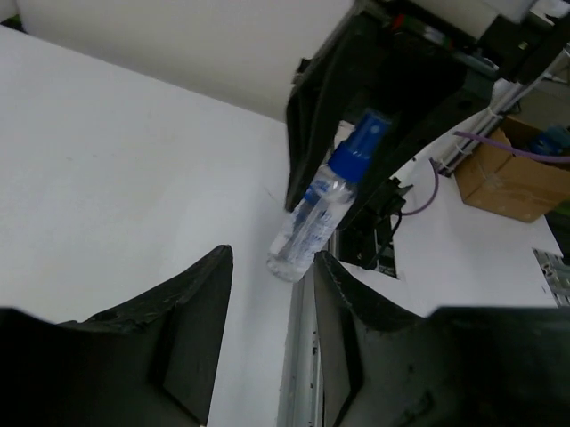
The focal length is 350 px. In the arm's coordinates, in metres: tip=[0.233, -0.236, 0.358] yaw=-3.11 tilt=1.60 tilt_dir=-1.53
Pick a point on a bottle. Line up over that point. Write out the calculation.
Bottle: pixel (316, 214)
Where the gripper would land: (194, 418)
Gap right in the image: about 0.036 m
Gap up in the image: about 0.061 m
Image right, in the arm's axes = (cos(yaw), sin(yaw)) = (cos(-3.11), sin(-3.11)) = (-1.000, -0.032)
Image up, in the arm's axes = (-sin(yaw), cos(yaw)) = (0.032, -1.000)
Move = gap right * image right + gap up * image up = 0.036 * (-1.000, -0.032) + 0.061 * (0.032, -1.000) = (-0.034, -0.062) m
Target = tip + move = (0.233, -0.236) + (-0.034, -0.062) = (0.199, -0.298) m
Length of the move = sqrt((-0.034)^2 + (-0.062)^2) = 0.071 m
Lined up before the move (within 0.02 m)? 0.071 >= 0.02, so no
